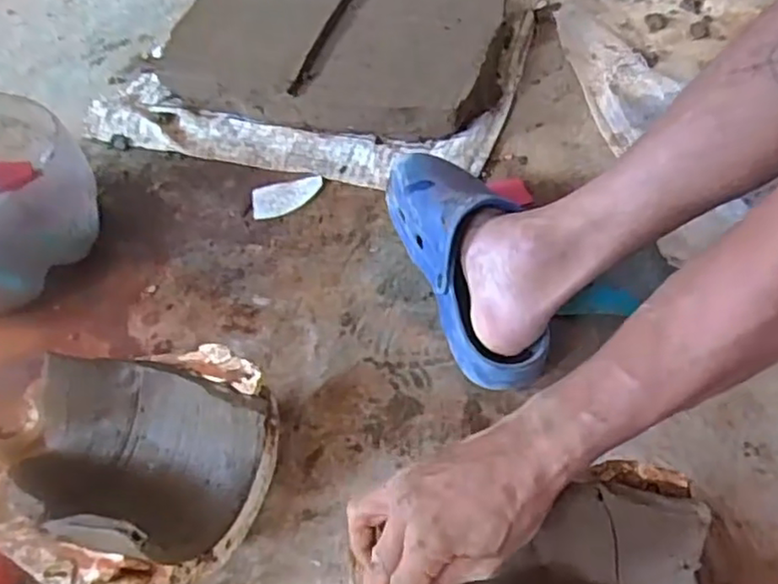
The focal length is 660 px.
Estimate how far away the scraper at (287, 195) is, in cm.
76.6
